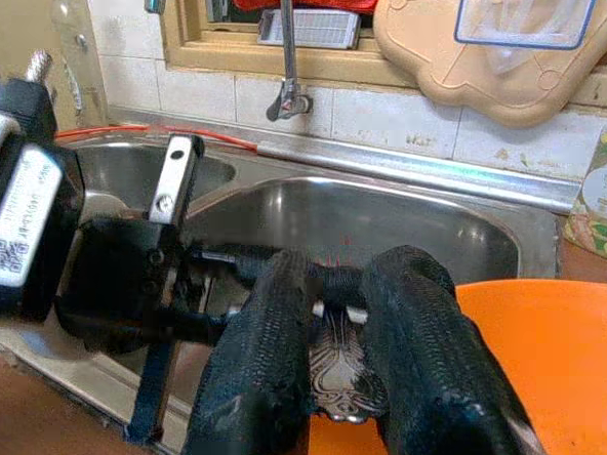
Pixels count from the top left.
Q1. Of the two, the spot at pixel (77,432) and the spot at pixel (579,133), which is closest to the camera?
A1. Looks like the spot at pixel (77,432).

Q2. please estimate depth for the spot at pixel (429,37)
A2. Close to 511mm.

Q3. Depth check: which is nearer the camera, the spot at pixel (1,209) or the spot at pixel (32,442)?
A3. Looks like the spot at pixel (1,209).

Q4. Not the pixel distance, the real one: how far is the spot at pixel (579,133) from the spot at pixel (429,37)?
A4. Around 214mm, point to point.

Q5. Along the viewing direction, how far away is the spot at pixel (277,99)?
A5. Approximately 579mm.

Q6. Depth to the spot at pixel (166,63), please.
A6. About 767mm from the camera.

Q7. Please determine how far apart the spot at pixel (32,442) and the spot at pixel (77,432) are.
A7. Roughly 21mm.

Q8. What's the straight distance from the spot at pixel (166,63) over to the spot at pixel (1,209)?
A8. Roughly 762mm in a straight line.

